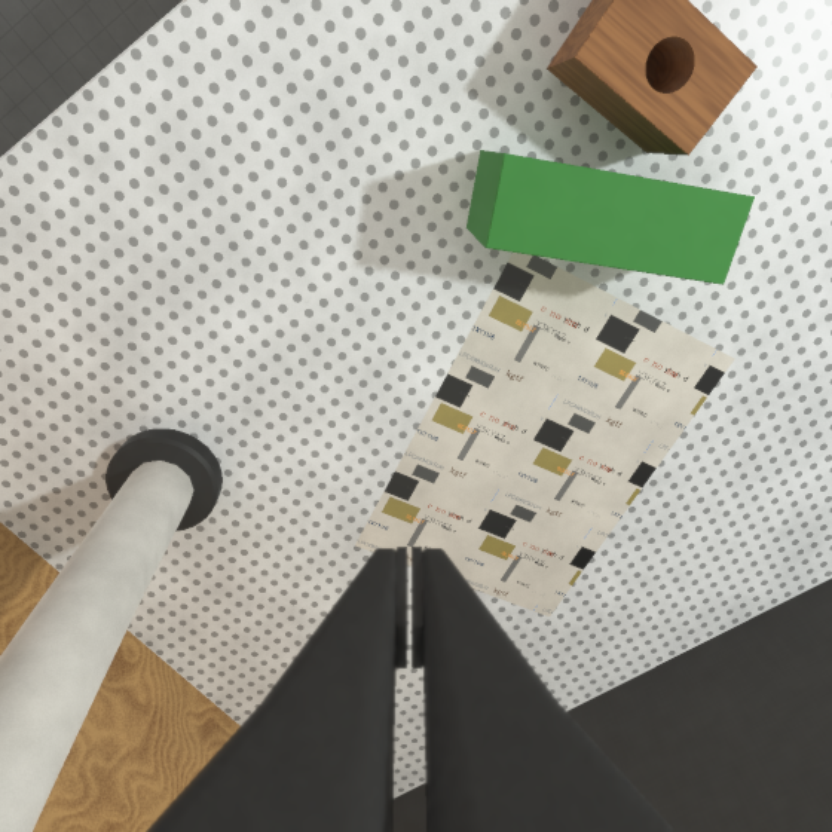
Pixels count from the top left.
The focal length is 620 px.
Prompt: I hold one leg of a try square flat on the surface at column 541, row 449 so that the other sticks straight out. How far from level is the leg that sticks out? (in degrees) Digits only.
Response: 90

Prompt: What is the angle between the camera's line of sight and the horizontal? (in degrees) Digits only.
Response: 66

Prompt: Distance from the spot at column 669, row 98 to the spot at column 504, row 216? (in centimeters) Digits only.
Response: 12.1

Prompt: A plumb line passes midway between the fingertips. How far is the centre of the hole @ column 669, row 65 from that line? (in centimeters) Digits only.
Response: 19.5

